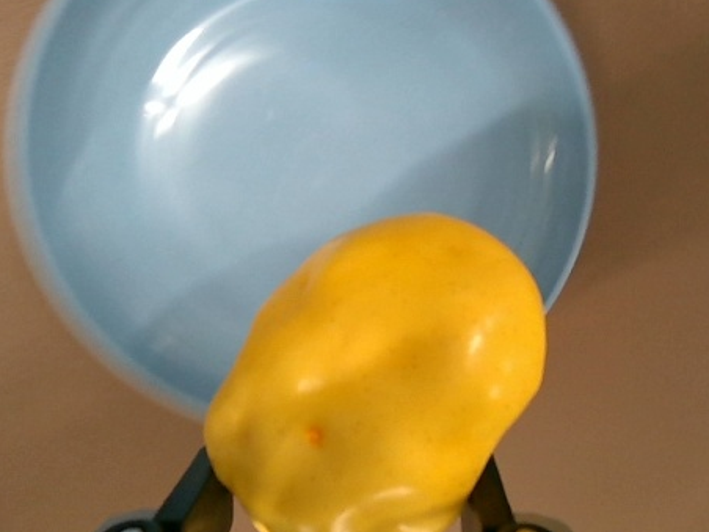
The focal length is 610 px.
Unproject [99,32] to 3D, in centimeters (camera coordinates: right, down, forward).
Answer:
(-8.5, -7.8, 20.6)

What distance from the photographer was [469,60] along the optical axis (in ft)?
0.713

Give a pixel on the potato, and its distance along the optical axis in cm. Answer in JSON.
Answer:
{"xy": [378, 386], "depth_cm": 12.6}

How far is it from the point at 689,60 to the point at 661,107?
20mm

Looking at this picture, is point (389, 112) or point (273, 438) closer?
point (273, 438)

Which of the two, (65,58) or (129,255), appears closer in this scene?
(65,58)

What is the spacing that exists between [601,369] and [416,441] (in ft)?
0.597

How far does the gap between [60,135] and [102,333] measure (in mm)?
74

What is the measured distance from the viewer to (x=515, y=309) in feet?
0.427

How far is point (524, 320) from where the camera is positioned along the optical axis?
0.430ft

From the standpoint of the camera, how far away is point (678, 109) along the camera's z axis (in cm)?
23.0

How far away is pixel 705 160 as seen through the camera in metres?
0.239

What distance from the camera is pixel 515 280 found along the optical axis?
0.435ft

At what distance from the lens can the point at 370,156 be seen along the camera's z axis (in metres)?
0.231

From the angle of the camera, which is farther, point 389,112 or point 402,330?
point 389,112

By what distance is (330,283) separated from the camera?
0.135 metres

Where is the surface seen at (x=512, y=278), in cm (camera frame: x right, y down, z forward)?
(3.5, 0.3, 13.3)

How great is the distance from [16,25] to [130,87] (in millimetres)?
43
